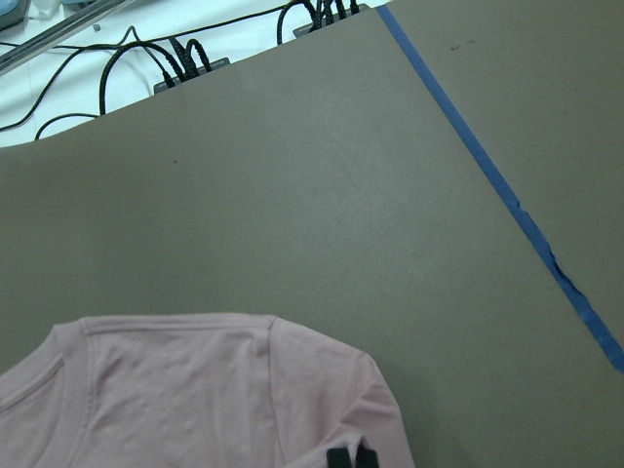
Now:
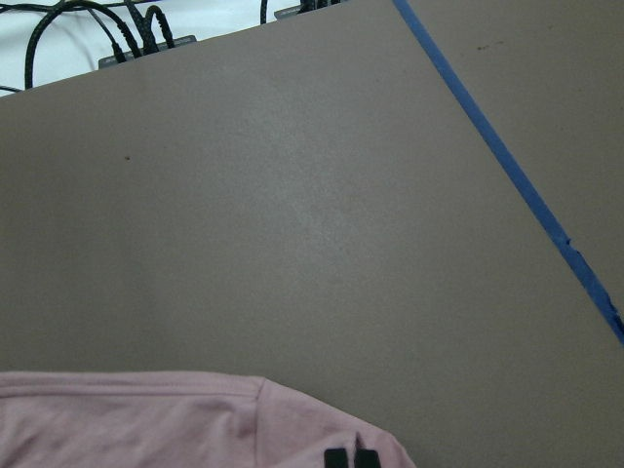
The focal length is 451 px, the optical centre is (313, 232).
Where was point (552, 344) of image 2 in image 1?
[500, 285]
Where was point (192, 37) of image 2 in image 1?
[226, 59]
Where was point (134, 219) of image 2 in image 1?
[181, 207]
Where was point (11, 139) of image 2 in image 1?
[93, 154]
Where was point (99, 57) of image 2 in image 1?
[154, 82]
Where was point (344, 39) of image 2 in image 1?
[340, 52]
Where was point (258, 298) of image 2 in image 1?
[272, 260]
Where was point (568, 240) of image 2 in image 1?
[518, 203]
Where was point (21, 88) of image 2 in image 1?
[97, 114]
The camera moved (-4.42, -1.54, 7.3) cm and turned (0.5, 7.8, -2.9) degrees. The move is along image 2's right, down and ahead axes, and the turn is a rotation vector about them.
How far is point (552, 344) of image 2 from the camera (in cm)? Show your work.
Match in image 1: (500, 285)
Lens distortion: small
Corrected for the turn = (500, 285) rotated by (-0.5, -7.8, 2.9) degrees = (429, 294)
Shift in x = 429 - 552 = -123 px
Pixels from centre = 429 - 313 = 116 px
Depth = (focal length × move right - pixels from centre × move ahead) / shift = (451 × (-4.42) - 116 × 7.3) / (-123) = (-1993.42 - 846.8) / (-123) = -2840.22 / (-123) = 23.1 cm
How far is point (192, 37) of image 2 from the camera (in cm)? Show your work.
Match in image 1: (226, 59)
Lens distortion: small
Corrected for the turn = (226, 59) rotated by (-0.5, -7.8, 2.9) degrees = (170, 52)
Shift in x = 170 - 192 = -22 px
Pixels from centre = 170 - 313 = -143 px
Depth = (focal length × move right - pixels from centre × move ahead) / shift = (451 × (-4.42) - (-143) × 7.3) / (-22) = (-1993.42 - (-1043.9)) / (-22) = -949.52 / (-22) = 43.2 cm
